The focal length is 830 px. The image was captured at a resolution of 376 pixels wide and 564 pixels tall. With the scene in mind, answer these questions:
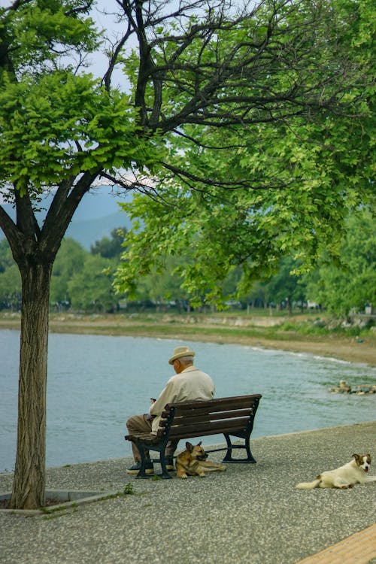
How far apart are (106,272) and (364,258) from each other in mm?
51025

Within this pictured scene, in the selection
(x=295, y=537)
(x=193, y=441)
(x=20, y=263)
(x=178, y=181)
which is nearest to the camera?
(x=295, y=537)

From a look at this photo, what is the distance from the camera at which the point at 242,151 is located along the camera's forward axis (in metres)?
17.4

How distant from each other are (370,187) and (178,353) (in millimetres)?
9235

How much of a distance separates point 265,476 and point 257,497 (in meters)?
1.66

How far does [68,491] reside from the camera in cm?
1072

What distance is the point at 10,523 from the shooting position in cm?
923

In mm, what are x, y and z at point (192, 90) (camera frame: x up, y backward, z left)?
(2806, -12227, -72)

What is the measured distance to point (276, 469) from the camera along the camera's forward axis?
11.9 meters

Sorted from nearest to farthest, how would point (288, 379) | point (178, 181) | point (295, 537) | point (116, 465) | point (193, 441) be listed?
point (295, 537) → point (116, 465) → point (178, 181) → point (193, 441) → point (288, 379)

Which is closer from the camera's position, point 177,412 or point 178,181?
point 177,412

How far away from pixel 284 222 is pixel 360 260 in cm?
5245

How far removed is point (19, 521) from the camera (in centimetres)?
934

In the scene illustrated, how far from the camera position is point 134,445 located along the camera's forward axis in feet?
39.4

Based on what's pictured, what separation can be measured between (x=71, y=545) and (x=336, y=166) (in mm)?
11955

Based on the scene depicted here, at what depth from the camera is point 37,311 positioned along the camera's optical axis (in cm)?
1012

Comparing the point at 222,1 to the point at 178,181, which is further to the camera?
the point at 178,181

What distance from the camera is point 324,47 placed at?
13922mm

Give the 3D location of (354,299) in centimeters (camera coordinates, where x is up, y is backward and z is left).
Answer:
(-143, -6744, -1347)

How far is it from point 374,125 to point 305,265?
11.8ft

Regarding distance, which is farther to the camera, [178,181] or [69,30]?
[178,181]

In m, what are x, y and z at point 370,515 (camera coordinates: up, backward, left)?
(-2.42, -8.65, -1.89)

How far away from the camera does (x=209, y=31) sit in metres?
11.1
